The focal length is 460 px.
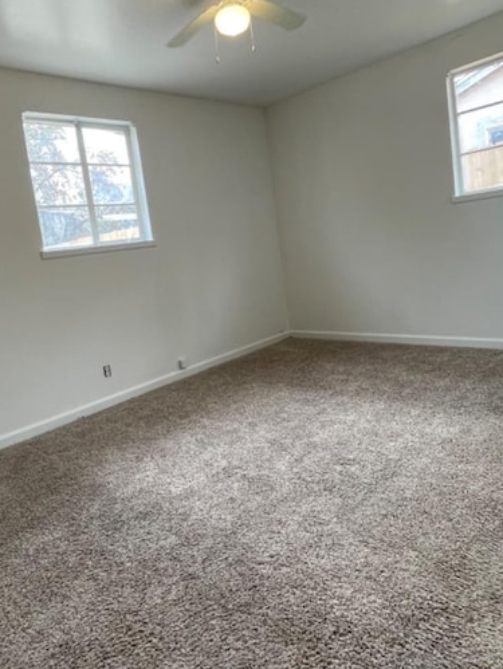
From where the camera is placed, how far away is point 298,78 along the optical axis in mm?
4326

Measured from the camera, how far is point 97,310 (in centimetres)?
372

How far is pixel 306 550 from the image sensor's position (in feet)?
6.30

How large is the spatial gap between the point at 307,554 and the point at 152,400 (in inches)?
89.6

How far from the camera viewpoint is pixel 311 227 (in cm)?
516

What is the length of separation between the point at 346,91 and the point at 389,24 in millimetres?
1075

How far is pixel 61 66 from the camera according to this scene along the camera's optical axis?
3.18 meters

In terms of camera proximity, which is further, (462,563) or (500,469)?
(500,469)

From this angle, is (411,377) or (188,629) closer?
(188,629)

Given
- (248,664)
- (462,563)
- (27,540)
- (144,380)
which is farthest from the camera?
(144,380)

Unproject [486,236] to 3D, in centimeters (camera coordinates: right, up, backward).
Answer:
(195, 85, -406)

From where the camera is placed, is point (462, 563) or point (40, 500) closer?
point (462, 563)

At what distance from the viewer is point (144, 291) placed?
4.05 meters

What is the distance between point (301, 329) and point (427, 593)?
4.07m

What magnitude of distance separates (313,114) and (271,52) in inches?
53.0

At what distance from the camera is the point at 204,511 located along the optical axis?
2.24 metres

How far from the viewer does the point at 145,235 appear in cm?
408

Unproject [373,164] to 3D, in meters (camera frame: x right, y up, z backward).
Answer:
(1.16, 1.68, -4.53)

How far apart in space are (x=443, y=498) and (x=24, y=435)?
8.98ft

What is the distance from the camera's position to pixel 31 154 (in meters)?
3.30

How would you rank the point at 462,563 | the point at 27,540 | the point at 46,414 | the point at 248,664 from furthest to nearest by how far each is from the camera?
the point at 46,414 → the point at 27,540 → the point at 462,563 → the point at 248,664

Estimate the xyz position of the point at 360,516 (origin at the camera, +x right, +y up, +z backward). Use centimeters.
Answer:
(45, -76, -210)

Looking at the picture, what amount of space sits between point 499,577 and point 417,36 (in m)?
3.93
